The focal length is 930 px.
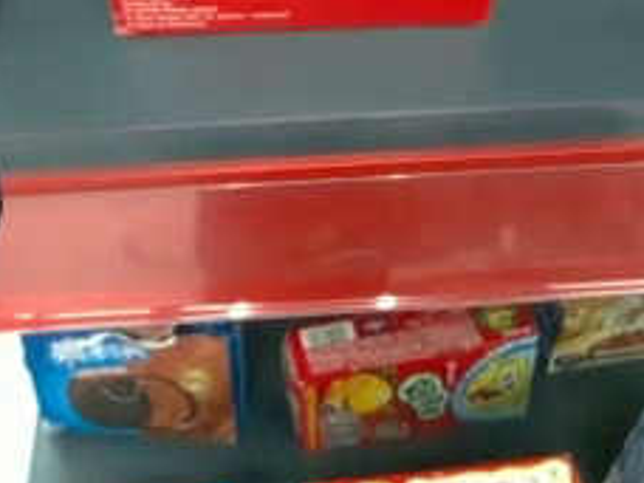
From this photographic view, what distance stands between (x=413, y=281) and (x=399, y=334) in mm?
281

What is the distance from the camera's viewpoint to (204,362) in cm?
50.4

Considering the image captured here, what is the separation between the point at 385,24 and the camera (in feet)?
0.72

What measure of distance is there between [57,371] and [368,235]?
0.36 m

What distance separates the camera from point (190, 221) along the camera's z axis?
20.0 cm

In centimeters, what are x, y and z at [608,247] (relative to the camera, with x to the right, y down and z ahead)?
(6.5, 0.1, 21.3)

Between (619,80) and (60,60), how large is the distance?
0.429 ft

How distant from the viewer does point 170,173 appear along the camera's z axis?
197 mm

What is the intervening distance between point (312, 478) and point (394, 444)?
52 millimetres

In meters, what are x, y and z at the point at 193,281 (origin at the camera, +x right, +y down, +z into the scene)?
(-0.029, 0.009, 0.208)

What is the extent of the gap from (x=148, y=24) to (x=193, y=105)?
0.03 m

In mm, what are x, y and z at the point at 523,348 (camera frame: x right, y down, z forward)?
(110, 59, 508)

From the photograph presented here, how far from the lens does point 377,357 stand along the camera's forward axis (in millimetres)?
498

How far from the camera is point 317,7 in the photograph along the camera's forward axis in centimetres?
21.4

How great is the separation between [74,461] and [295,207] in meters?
0.39

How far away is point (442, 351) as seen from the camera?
50.2 cm

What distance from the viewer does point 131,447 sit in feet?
1.79

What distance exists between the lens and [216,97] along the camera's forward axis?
0.21 m
